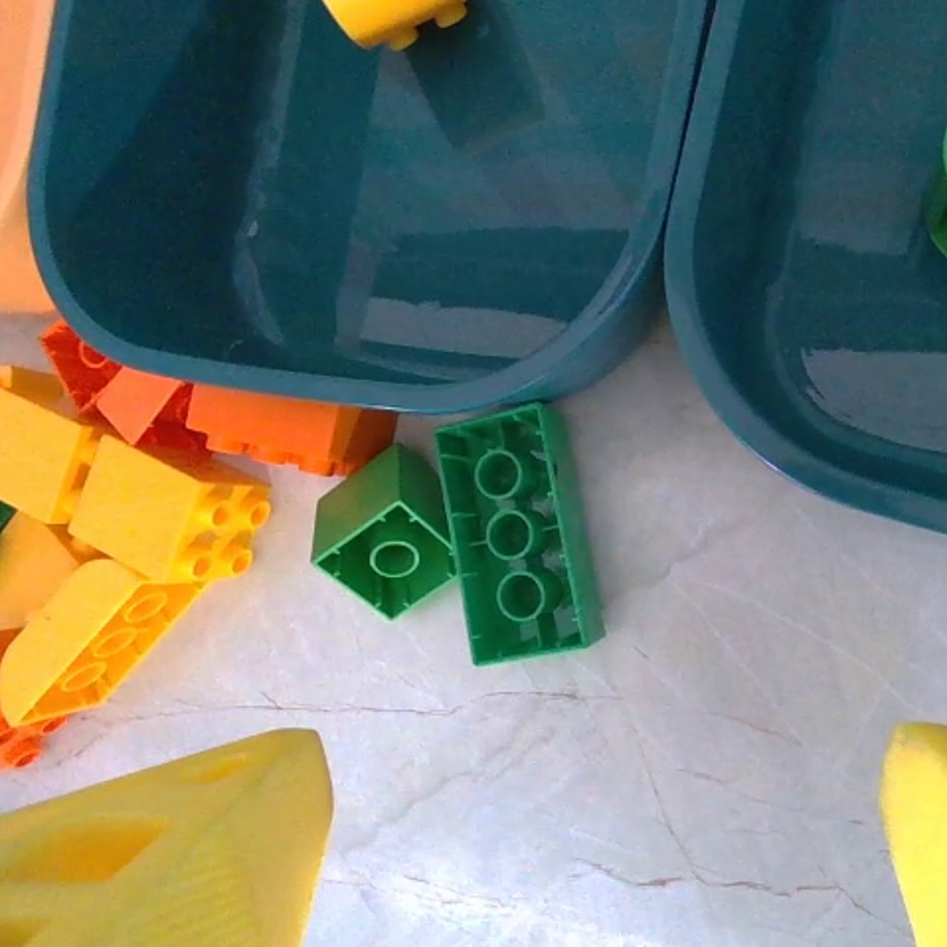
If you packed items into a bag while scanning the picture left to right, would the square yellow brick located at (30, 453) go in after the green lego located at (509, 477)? No
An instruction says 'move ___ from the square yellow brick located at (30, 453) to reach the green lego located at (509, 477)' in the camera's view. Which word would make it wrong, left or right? Left
